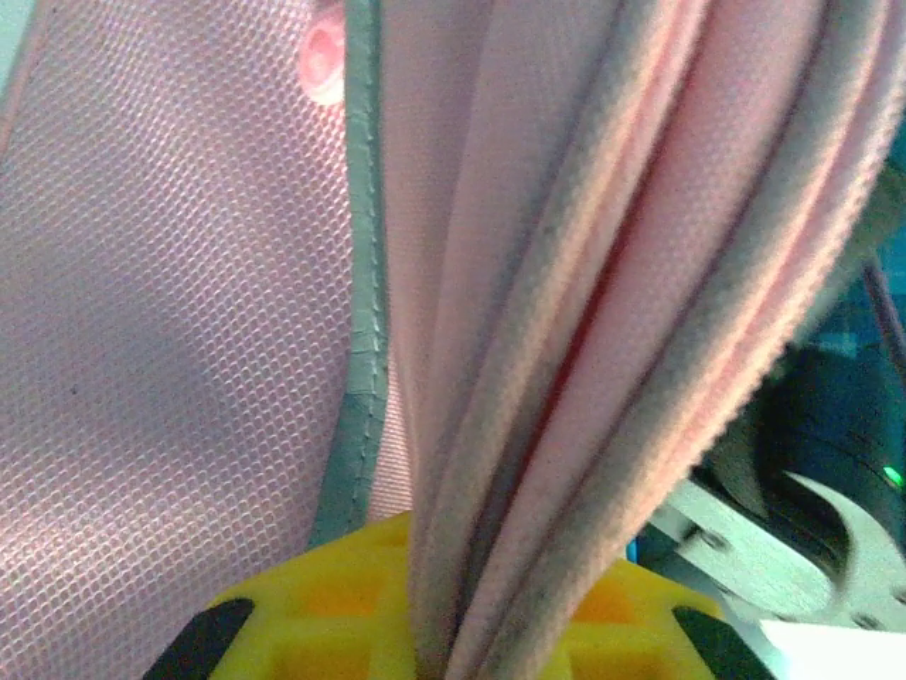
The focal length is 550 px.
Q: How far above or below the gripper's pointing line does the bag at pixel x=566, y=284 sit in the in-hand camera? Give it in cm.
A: 5.2 centimetres up
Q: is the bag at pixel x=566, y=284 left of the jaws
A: No
